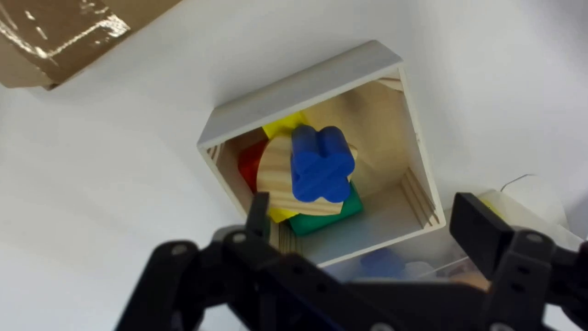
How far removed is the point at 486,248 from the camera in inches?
5.14

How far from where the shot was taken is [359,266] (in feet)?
1.102

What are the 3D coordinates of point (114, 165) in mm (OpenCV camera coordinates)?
(-152, -1, 280)

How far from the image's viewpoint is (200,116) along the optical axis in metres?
0.262

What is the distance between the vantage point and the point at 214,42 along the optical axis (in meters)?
0.236

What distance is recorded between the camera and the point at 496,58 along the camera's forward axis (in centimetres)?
25.1

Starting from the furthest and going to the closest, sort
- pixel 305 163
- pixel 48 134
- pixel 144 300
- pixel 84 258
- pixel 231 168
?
pixel 84 258 → pixel 48 134 → pixel 231 168 → pixel 305 163 → pixel 144 300

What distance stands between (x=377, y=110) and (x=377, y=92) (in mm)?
14

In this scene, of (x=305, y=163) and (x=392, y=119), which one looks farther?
(x=392, y=119)

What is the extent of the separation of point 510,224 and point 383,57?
7.27 inches

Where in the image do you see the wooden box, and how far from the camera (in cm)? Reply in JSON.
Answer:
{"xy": [298, 94], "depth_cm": 21.2}

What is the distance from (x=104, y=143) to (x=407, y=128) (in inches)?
9.15

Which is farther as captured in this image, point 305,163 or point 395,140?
point 395,140

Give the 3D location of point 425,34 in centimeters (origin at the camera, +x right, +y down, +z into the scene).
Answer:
(9.1, -9.4, 24.0)

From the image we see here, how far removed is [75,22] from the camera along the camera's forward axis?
172mm

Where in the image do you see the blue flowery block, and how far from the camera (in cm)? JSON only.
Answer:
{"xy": [324, 174], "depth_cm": 20.5}

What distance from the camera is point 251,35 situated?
234 millimetres

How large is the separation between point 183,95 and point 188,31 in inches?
1.82

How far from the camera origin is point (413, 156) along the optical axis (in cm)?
24.9
